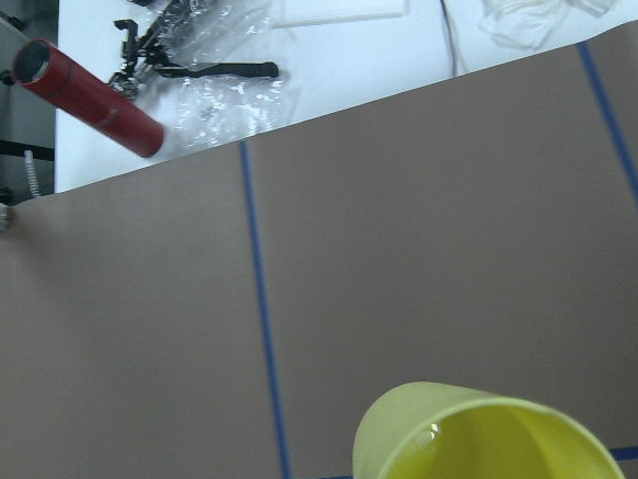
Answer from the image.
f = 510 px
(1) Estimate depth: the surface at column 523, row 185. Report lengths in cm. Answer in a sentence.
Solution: The distance between the lens and the surface at column 523, row 185 is 50.7 cm.
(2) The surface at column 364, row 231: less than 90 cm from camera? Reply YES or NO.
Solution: YES
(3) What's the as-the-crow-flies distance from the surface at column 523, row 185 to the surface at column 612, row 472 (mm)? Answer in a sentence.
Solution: The distance from the surface at column 523, row 185 to the surface at column 612, row 472 is 372 mm.
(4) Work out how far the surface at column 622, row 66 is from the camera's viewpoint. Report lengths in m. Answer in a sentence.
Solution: In camera coordinates, the surface at column 622, row 66 has a depth of 0.505 m.
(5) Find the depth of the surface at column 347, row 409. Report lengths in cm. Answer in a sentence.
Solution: From where the picture was taken, the surface at column 347, row 409 is about 50.7 cm away.
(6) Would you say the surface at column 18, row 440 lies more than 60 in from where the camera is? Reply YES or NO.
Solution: NO
